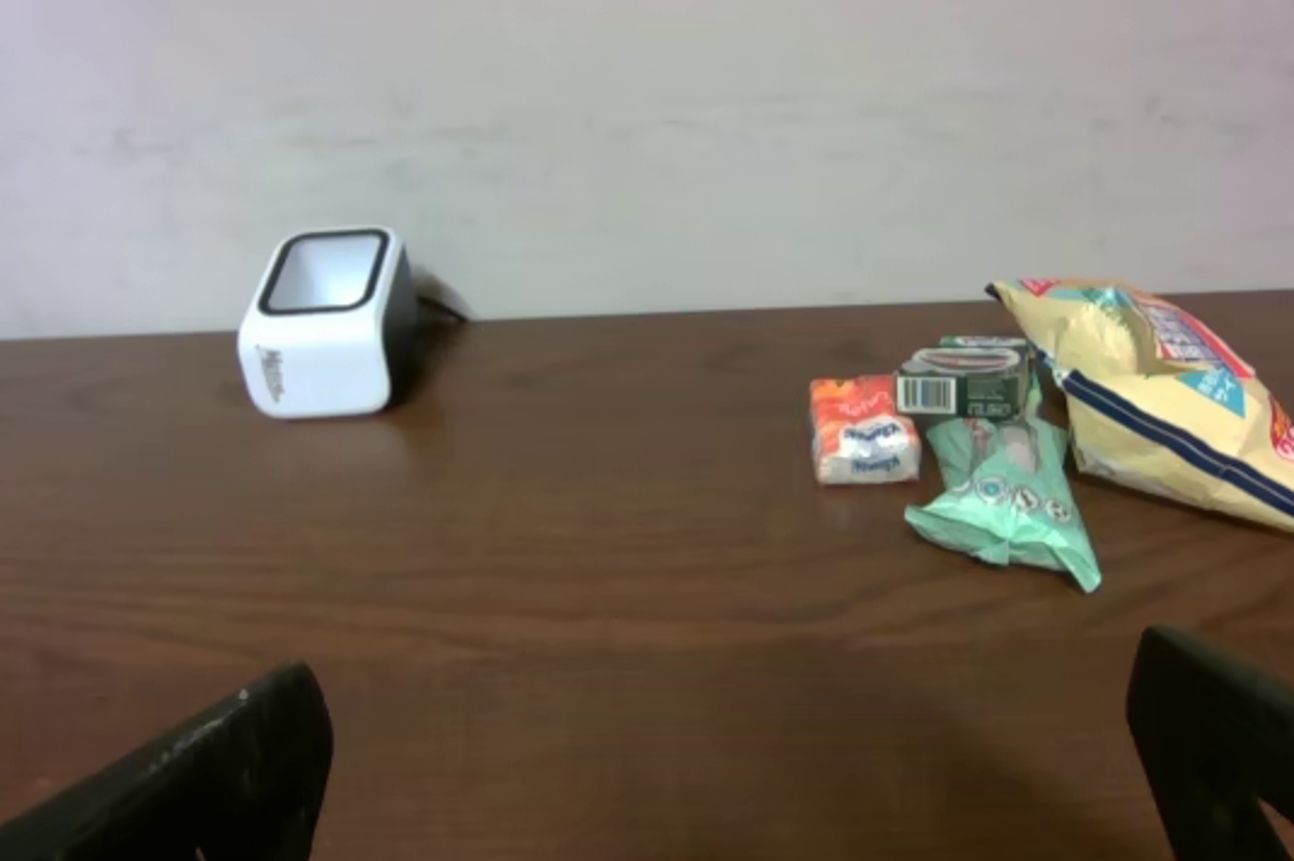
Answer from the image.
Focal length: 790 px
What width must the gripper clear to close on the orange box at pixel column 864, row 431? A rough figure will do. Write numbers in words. Five centimetres
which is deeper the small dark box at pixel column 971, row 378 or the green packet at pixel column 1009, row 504 The small dark box
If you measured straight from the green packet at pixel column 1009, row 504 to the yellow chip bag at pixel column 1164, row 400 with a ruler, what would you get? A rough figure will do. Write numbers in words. Nine centimetres
